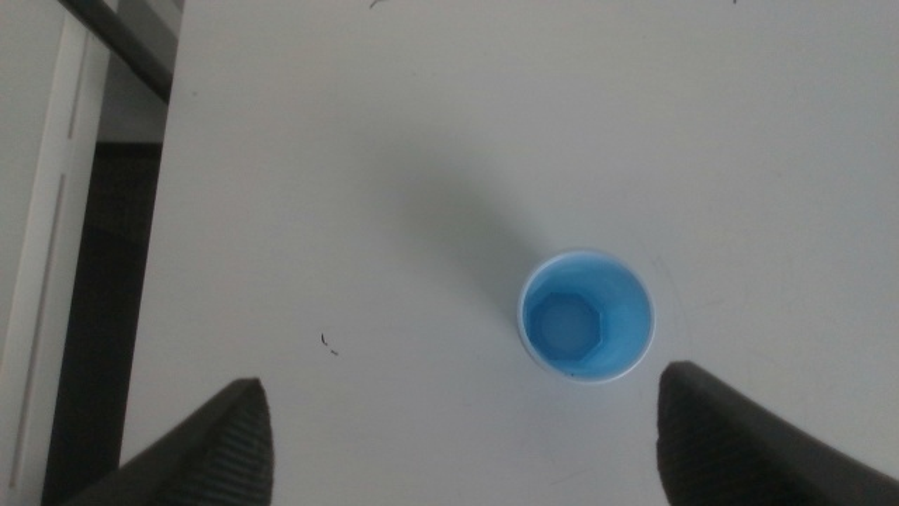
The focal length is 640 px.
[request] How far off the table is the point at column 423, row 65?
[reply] Approx. 0.0 cm
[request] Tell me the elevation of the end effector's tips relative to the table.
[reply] Approx. 28.6 cm
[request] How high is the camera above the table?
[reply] Approx. 40.9 cm
